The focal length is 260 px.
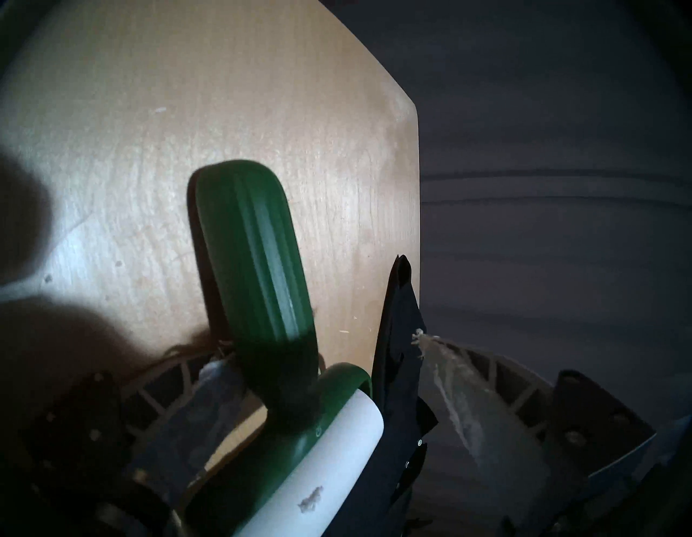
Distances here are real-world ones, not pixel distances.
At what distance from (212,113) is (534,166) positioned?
91.9cm

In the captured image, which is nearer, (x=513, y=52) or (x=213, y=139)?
(x=213, y=139)

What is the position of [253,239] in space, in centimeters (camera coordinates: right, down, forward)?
(-2.8, -0.8, 8.1)

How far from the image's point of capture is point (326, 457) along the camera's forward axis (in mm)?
104

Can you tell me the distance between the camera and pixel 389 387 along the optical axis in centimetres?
26.3

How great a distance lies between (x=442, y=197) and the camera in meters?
0.873

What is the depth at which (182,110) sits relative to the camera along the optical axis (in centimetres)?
8.1

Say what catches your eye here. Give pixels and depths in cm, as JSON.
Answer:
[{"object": "white roll", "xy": [329, 472], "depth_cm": 10.1}]

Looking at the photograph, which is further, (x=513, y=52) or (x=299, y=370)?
(x=513, y=52)

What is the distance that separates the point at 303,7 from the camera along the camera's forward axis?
129 millimetres

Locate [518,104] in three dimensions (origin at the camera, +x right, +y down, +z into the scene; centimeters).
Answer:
(53.5, -49.3, 69.3)

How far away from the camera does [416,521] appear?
1075mm

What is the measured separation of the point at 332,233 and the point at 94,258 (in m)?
0.128

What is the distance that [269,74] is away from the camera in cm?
11.4

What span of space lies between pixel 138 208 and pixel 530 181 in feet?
3.100

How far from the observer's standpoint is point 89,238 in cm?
6.1

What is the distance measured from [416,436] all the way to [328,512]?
0.406 meters

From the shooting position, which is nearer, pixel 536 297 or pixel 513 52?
pixel 513 52
